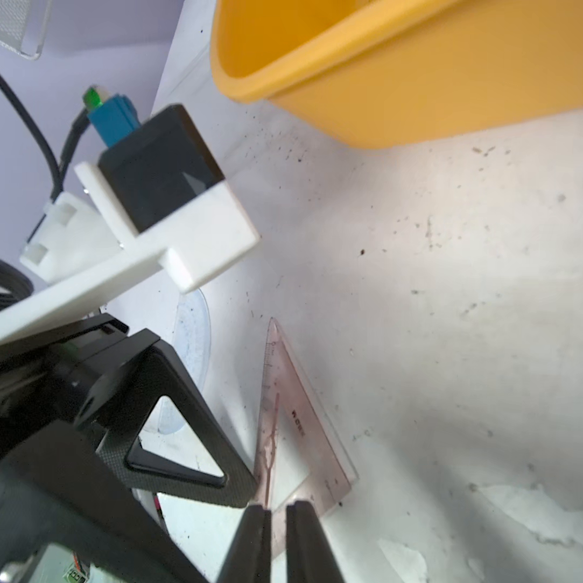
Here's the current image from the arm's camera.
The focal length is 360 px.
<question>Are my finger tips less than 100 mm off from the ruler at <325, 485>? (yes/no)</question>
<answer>Yes</answer>
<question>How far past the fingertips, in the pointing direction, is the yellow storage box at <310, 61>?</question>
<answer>44 mm</answer>
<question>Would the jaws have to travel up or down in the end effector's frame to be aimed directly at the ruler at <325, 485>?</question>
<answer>Down</answer>
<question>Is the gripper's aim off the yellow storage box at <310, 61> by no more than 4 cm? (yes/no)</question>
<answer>No</answer>
